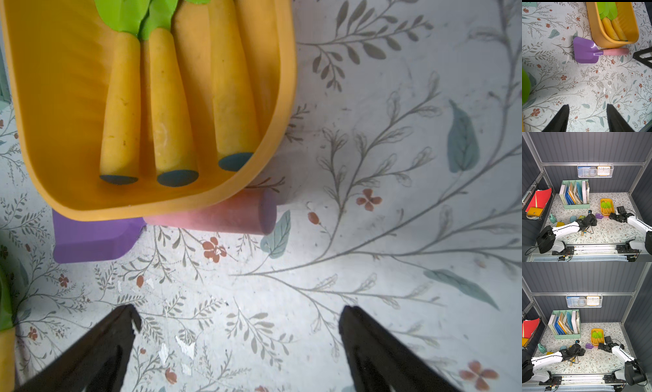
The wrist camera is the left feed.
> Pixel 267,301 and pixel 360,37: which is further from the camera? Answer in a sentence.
Checking pixel 267,301 against pixel 360,37, the farther from the camera turns out to be pixel 267,301.
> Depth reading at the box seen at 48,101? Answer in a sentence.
The box seen at 48,101 has a depth from the camera of 0.131 m.
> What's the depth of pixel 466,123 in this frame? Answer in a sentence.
The camera sees pixel 466,123 at a depth of 0.126 m.
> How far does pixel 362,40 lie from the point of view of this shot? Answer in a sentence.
Seen from the camera, pixel 362,40 lies at a depth of 0.133 m.
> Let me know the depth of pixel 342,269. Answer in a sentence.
From the lens, pixel 342,269 is about 0.146 m away.
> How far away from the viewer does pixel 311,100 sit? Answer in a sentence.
The distance between the lens and pixel 311,100 is 0.142 m.
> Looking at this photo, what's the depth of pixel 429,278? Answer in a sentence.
The scene depth at pixel 429,278 is 0.135 m.
